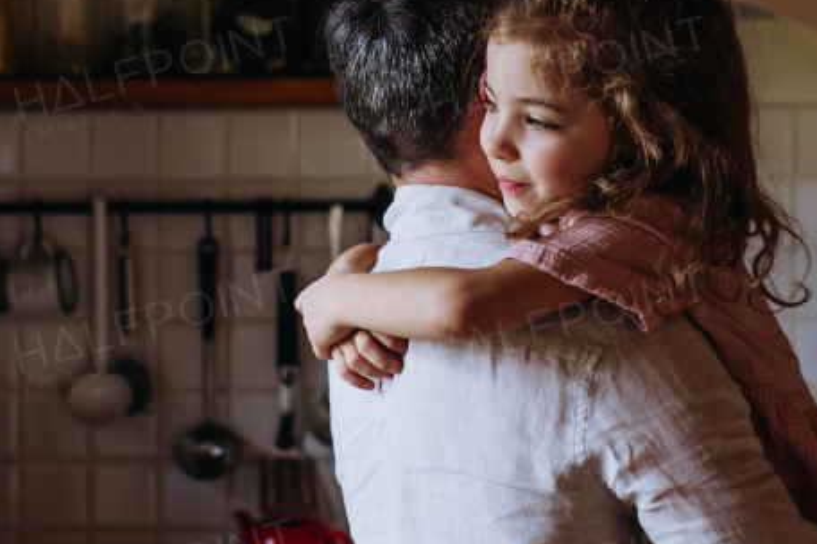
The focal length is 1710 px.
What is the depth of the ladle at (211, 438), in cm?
266.2
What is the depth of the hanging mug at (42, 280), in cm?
267.6
